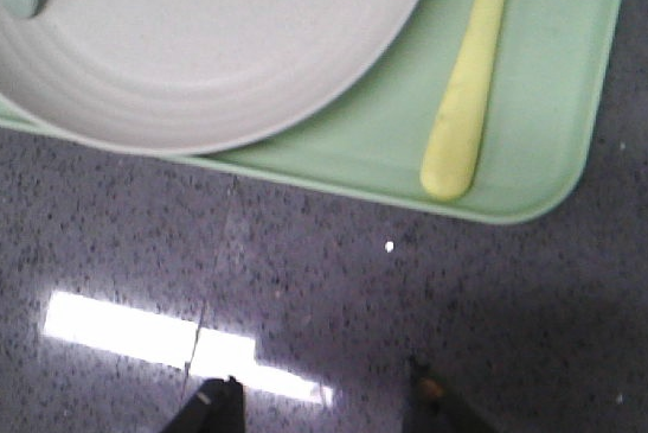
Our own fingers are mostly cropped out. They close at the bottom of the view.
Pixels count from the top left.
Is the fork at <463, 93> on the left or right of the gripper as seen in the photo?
Right
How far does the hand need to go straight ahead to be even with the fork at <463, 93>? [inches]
6.4 inches
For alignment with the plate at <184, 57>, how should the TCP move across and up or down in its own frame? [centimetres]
6.2 centimetres to the left; 6.2 centimetres up
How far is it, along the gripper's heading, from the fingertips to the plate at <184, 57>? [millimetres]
184 millimetres
